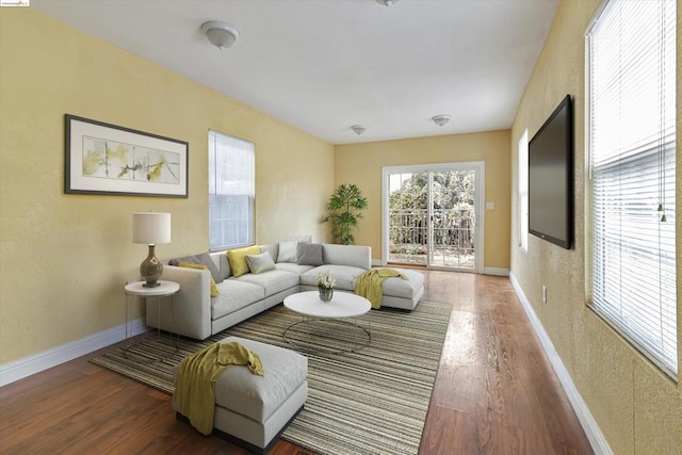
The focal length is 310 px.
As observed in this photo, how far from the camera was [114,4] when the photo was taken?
7.77ft

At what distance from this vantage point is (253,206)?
4820mm

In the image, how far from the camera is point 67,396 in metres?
2.15

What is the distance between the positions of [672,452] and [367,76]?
3641mm

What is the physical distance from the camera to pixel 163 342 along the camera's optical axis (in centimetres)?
297

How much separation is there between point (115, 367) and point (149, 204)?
1592 millimetres

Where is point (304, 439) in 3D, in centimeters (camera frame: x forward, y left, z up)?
(173, 20, -117)

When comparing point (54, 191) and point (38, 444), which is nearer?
point (38, 444)

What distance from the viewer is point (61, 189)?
8.54 ft

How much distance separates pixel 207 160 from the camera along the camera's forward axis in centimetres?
399

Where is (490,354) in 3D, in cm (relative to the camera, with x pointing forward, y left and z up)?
(275, -131, -111)

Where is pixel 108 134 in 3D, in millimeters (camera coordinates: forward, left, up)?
(2922, 2165, 862)

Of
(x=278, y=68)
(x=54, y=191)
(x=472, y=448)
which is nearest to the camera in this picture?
(x=472, y=448)

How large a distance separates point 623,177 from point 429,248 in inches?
204

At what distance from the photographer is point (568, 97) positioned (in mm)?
2104

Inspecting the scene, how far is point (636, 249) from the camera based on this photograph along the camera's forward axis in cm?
137

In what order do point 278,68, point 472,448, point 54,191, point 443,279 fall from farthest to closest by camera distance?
1. point 443,279
2. point 278,68
3. point 54,191
4. point 472,448

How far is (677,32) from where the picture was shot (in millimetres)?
1035

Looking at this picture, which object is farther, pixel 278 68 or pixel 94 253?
pixel 278 68

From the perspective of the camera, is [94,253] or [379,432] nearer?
[379,432]

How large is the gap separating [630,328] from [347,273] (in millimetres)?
3077

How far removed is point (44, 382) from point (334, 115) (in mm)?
4557

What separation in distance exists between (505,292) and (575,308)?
9.69 ft
